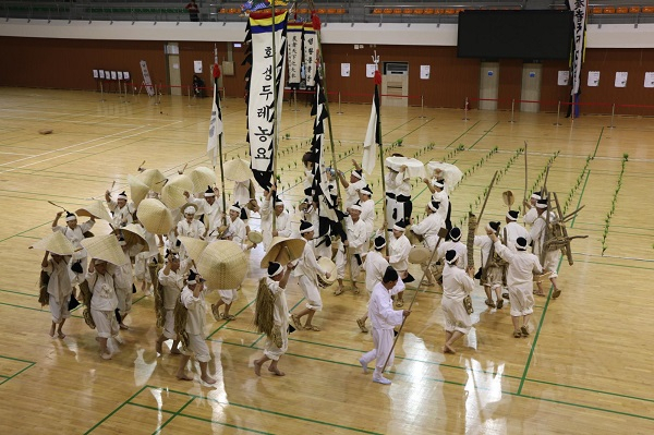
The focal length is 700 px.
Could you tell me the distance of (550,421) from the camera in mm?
8008

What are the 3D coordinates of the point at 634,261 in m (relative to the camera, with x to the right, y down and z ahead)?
(5.64, 0.80, 12.84)

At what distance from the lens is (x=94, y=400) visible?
28.0 ft

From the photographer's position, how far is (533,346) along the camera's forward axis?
385 inches

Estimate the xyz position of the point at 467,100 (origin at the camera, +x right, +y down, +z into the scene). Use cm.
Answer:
(586, -488, 2930)

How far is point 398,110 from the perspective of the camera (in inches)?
1207

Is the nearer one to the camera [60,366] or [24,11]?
[60,366]

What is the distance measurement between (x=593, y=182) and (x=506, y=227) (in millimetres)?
8609

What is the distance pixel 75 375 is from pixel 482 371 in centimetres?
529

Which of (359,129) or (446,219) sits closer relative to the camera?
(446,219)

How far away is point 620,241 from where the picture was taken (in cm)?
1387

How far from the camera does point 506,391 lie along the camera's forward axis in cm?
863

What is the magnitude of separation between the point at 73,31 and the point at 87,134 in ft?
44.1

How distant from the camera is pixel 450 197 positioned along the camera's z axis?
55.2 feet

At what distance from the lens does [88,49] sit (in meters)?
37.3

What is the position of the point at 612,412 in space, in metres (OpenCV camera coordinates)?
(3.32, 2.27, 8.16)

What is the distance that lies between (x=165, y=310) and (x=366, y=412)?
2972 millimetres

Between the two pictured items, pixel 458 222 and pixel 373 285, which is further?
pixel 458 222

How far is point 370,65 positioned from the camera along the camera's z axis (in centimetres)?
3170

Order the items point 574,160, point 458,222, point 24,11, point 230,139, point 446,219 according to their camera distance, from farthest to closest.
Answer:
point 24,11 > point 230,139 > point 574,160 > point 458,222 > point 446,219

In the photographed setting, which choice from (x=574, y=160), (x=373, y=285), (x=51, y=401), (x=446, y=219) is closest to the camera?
(x=51, y=401)

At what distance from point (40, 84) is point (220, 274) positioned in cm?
3552

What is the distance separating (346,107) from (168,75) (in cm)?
1014
